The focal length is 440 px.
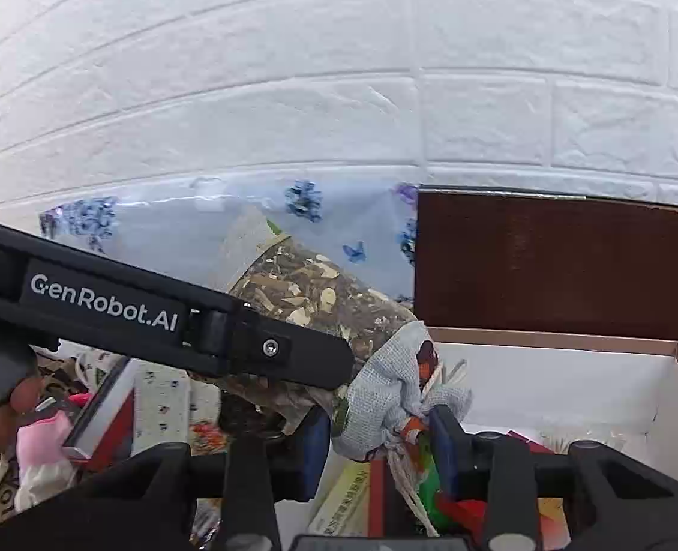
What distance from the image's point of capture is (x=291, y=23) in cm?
32.3

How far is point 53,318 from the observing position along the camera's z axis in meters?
0.086

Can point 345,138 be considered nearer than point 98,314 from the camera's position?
No

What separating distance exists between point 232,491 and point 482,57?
1.072 ft

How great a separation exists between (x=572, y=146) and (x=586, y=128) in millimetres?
19

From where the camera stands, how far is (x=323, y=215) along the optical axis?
1.172 ft

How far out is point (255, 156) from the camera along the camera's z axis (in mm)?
387

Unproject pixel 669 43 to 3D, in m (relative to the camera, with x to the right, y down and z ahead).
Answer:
(0.243, -0.185, 0.236)

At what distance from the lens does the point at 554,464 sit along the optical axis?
0.257ft

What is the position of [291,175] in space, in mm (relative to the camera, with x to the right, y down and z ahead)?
(-42, -86, 376)

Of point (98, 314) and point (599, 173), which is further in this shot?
point (599, 173)

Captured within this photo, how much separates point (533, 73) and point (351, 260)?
208 millimetres

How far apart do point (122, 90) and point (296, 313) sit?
0.375 m

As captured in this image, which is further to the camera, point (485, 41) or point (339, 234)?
point (339, 234)

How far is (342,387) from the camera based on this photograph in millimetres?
130

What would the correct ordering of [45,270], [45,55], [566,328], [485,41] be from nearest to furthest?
[45,270] → [485,41] → [566,328] → [45,55]

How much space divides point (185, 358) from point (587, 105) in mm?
323

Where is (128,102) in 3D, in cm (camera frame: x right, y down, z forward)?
(-21.7, -17.8, 39.6)

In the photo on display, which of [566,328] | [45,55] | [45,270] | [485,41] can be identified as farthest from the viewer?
[45,55]

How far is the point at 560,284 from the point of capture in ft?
1.042

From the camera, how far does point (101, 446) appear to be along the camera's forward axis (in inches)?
14.11

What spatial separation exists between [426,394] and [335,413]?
0.029 m

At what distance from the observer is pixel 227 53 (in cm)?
34.8
